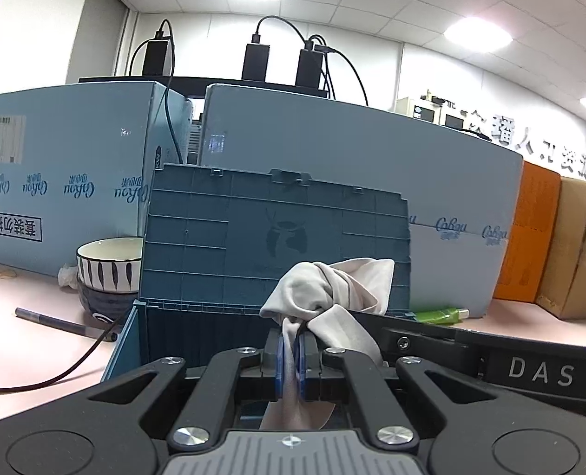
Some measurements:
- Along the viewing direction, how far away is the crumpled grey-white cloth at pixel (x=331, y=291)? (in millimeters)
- 146 millimeters.
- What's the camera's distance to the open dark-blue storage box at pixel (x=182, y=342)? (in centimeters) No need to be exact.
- 22 centimeters.
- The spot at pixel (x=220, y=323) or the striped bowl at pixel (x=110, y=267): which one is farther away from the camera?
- The striped bowl at pixel (x=110, y=267).
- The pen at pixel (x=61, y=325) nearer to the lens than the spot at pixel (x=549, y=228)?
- Yep.
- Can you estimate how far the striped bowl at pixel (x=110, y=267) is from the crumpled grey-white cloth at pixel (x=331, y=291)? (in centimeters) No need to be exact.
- 24 centimeters.
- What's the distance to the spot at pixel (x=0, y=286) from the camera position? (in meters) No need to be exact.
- 0.34 meters.
